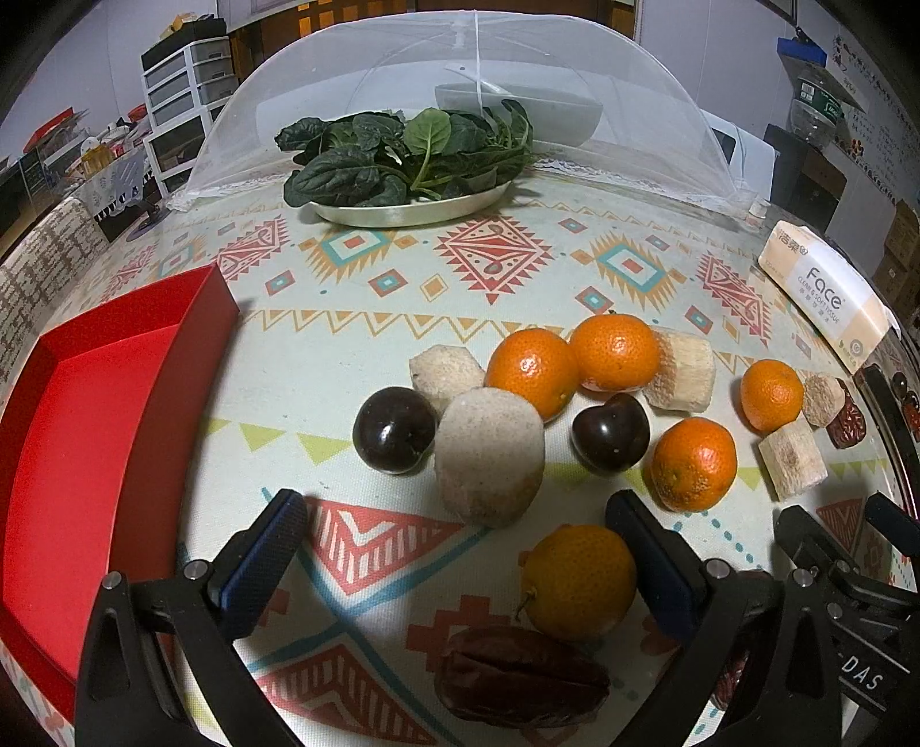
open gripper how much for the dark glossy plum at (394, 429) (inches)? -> 1.0 inches.
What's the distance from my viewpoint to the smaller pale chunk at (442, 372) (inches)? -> 4.9 inches.
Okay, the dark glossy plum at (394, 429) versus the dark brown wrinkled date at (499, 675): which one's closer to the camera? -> The dark brown wrinkled date.
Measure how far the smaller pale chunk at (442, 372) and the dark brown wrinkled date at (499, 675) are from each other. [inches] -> 3.9 inches.
